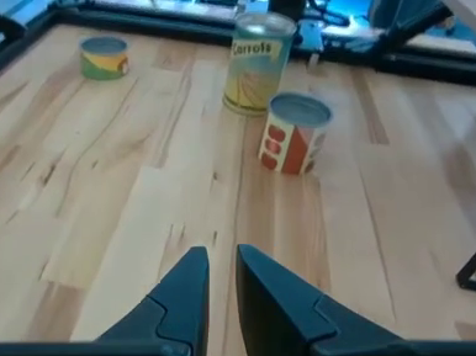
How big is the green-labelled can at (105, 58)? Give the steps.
Physical span ≈ 5.7 cm
Opposite edges: (80, 58), (126, 58)
Span in the image = 126 - 80 = 46 px
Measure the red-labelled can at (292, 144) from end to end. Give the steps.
Physical span ≈ 8.2 cm
Opposite edges: (286, 173), (303, 93)
Span in the image = sqrt((303 - 286)^2 + (173 - 93)^2) = 82 px
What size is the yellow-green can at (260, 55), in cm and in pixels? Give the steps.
Physical span ≈ 11.3 cm
Opposite edges: (251, 114), (267, 12)
Span in the image = sqrt((267 - 251)^2 + (114 - 12)^2) = 103 px
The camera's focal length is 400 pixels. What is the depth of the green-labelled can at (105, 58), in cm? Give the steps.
Distance = focal length * physical span / span in the image = 400 * 5.7 / 46 = 49.6 cm
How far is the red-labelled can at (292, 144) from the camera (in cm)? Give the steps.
Distance = focal length * physical span / span in the image = 400 * 8.2 / 82 = 40.0 cm
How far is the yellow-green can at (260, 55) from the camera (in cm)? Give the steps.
Distance = focal length * physical span / span in the image = 400 * 11.3 / 103 = 43.9 cm
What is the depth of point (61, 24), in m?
0.64
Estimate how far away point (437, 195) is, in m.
0.40
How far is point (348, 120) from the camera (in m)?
0.49
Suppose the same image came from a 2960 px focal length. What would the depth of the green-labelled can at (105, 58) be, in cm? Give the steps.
Distance = focal length * physical span / span in the image = 2960 * 5.7 / 46 = 366.8 cm
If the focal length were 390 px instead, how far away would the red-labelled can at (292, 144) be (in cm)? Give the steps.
Distance = focal length * physical span / span in the image = 390 * 8.2 / 82 = 39.0 cm
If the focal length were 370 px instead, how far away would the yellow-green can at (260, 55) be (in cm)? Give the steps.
Distance = focal length * physical span / span in the image = 370 * 11.3 / 103 = 40.6 cm
